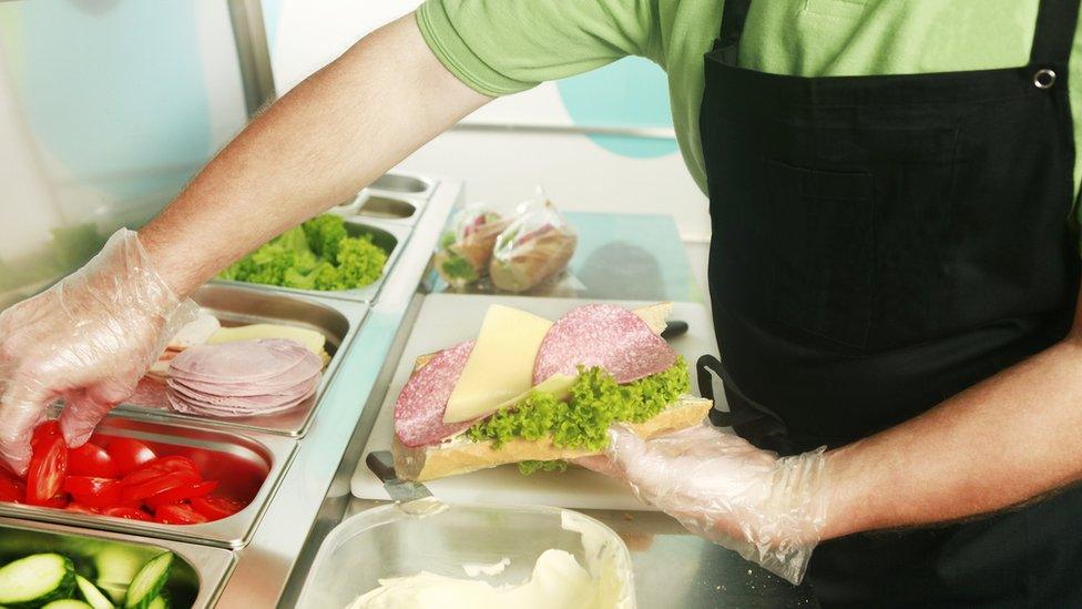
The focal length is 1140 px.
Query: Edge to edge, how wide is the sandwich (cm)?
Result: 11.8 cm.
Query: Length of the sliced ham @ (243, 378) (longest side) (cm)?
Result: 12.1 cm.
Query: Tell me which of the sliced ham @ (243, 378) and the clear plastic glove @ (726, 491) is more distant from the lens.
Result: The sliced ham.
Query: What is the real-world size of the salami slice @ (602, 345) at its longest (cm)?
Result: 10.4 cm.
